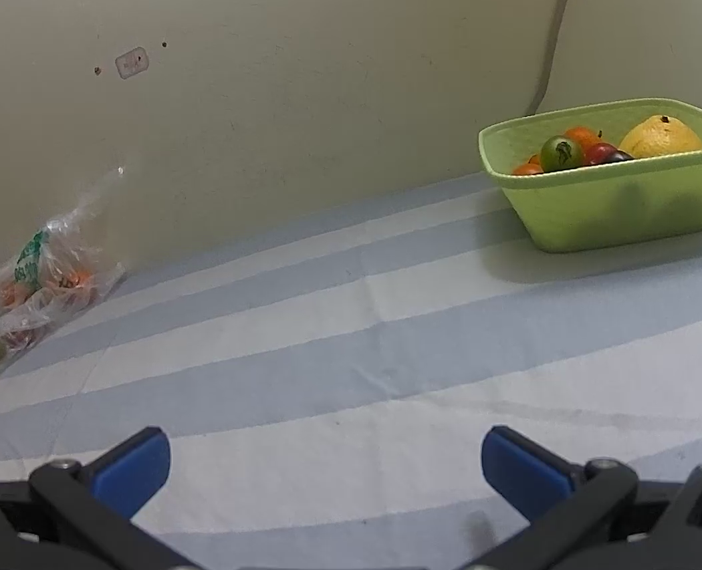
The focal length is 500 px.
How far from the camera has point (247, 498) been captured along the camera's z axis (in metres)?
0.190

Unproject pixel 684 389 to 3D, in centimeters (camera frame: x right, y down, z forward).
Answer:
(13.3, 3.9, 16.1)

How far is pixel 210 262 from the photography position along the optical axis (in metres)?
0.478

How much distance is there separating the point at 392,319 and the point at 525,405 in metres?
0.102

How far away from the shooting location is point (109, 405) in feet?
0.945

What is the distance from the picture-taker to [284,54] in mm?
433

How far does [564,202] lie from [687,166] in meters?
0.076

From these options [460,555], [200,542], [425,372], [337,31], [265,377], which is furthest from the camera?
[337,31]

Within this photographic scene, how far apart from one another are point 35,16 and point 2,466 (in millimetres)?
443

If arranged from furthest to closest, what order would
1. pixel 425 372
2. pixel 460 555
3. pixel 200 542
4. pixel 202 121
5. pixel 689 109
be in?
pixel 202 121, pixel 689 109, pixel 425 372, pixel 200 542, pixel 460 555

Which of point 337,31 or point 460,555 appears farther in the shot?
point 337,31

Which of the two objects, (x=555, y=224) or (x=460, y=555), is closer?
(x=460, y=555)

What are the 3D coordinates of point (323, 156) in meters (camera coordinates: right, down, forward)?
(-0.027, -0.127, 0.481)

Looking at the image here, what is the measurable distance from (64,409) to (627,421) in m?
0.340

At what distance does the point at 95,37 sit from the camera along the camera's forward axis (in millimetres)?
412

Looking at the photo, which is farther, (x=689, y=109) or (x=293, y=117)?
(x=293, y=117)

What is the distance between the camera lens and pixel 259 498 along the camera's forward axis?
0.620 feet

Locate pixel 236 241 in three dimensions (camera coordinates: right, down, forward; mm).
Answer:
(-121, -47, 516)

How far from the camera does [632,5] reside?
39.6 centimetres

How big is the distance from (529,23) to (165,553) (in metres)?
0.503

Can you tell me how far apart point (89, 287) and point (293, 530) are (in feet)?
1.372

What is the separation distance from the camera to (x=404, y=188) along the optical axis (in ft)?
1.632

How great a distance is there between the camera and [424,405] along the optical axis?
0.208 meters
